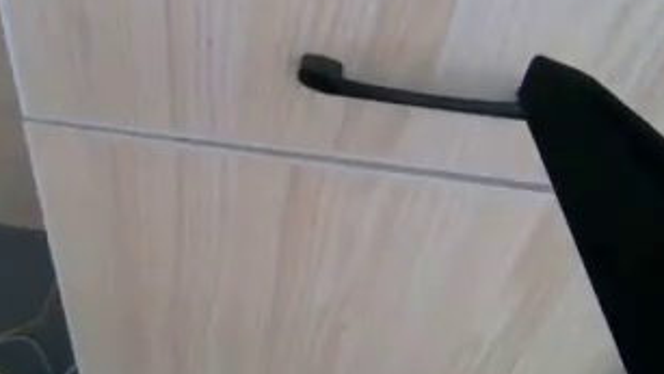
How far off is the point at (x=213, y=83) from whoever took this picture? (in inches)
It's about 16 in away.

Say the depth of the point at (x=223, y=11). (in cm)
36 cm or so.

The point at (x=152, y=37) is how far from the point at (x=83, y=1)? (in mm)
Approximately 42 mm.

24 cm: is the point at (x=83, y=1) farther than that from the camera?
yes

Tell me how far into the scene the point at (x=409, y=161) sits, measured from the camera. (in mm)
447 mm, roughly.

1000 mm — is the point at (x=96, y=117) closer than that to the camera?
yes

